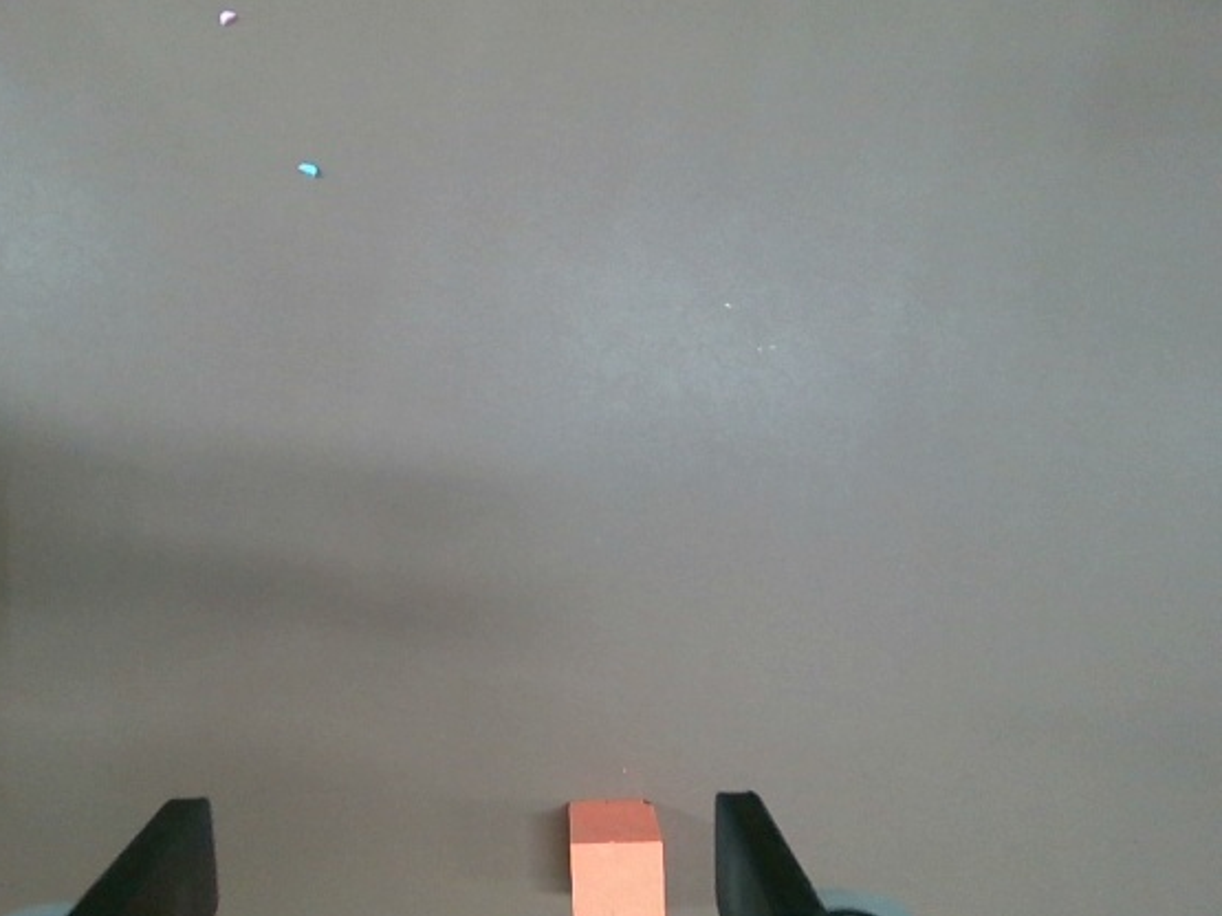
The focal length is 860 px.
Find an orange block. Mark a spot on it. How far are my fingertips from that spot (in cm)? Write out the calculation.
Where the fingertips would meet: pixel (466, 804), depth: about 16.4 cm
Orange block: pixel (617, 844), depth: about 55.1 cm
Forward = object depth - fingertip depth = 55.1 - 16.4 = 38.7 cm
Right of the fingertips: about 7.3 cm
Down from the fingertips: about 16.8 cm
Straight-line distance = sqrt(forward^2 + right^2 + down^2) = sqrt(38.7^2 + 7.3^2 + 16.8^2) = 42.8 cm
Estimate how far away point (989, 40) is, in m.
0.54
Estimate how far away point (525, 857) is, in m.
0.61
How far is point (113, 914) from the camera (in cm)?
11.3
